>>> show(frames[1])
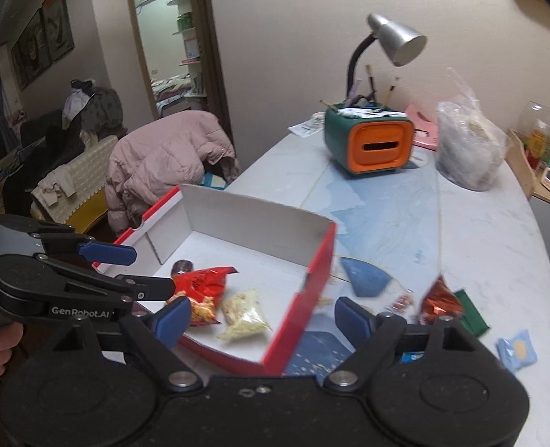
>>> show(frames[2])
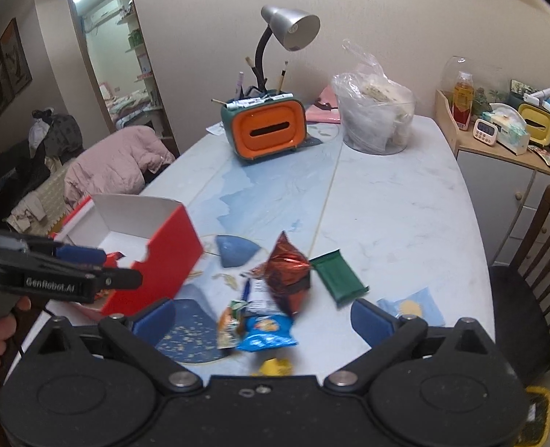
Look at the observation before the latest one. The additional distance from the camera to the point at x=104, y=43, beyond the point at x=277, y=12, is 0.432 meters.
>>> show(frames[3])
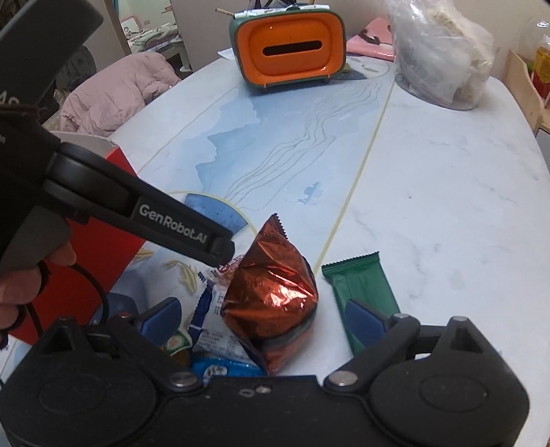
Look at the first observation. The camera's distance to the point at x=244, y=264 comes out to 0.438 meters.
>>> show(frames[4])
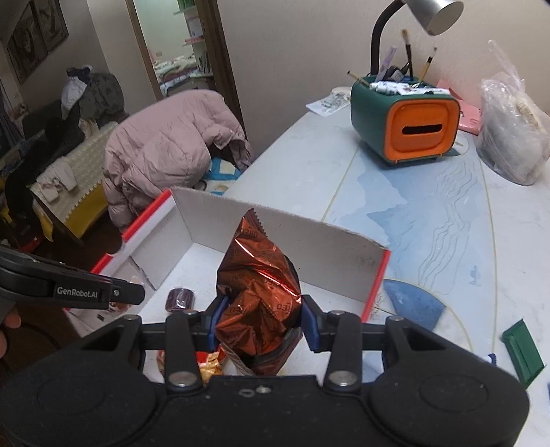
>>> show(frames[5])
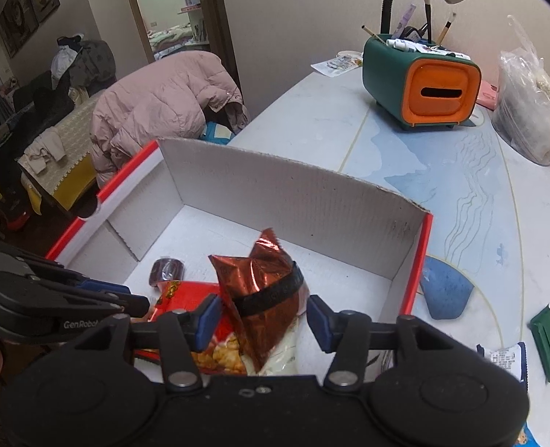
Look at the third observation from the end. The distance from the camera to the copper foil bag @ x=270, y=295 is 0.136 meters.
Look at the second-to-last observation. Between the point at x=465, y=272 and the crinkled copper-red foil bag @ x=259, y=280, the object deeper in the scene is the point at x=465, y=272.
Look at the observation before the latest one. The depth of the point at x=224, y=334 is 0.115 meters.
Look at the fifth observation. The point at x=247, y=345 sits 0.170 meters from the camera.
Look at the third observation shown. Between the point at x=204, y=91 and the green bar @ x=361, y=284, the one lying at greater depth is the point at x=204, y=91.
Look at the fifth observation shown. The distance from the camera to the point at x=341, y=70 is 0.590 meters.
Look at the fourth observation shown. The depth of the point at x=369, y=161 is 0.501 meters.
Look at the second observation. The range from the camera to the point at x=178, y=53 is 1.001 meters.
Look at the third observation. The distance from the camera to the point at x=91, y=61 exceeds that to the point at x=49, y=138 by 1.223 meters.
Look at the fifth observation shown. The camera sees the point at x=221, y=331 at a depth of 0.192 meters.
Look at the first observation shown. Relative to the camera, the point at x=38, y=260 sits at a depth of 0.116 meters.
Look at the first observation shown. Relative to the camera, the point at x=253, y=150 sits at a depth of 1.347 meters.
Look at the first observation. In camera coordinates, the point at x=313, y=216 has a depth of 0.359 meters.
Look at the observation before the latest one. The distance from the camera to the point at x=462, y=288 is 0.291 meters.
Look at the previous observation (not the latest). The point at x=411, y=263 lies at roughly 0.332 meters from the camera.
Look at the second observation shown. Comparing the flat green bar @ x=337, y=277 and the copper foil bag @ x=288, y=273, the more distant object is the flat green bar.
